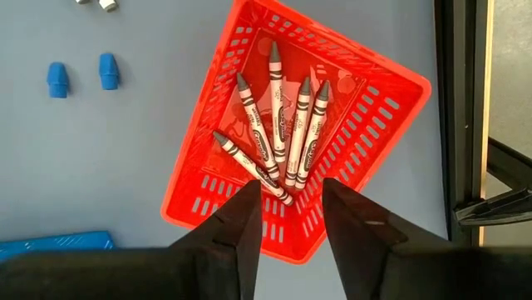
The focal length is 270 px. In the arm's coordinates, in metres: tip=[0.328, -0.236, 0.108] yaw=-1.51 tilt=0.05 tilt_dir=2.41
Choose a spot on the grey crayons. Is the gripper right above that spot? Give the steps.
Grey crayons: pixel (278, 125)
Going straight down, the gripper lands at: (286, 121)
Gap right in the image ≈ -0.005 m
Gap up in the image ≈ -0.004 m
Image right, in the arm's axes = (cos(yaw), sin(yaw)) = (cos(-1.51), sin(-1.51)) = (0.061, -0.998)
Image up, in the arm's axes = (-sin(yaw), cos(yaw)) = (0.998, 0.061)
Move = gap right * image right + gap up * image up = -0.005 * (0.061, -0.998) + (-0.004) * (0.998, 0.061) = (-0.004, 0.005) m
New position = tip + move = (0.328, -0.236) + (-0.004, 0.005) = (0.324, -0.231) m
Distance to move = sqrt((-0.004)^2 + 0.005^2) = 0.006 m
Lined up (within 0.02 m)? 0.006 < 0.02, so yes
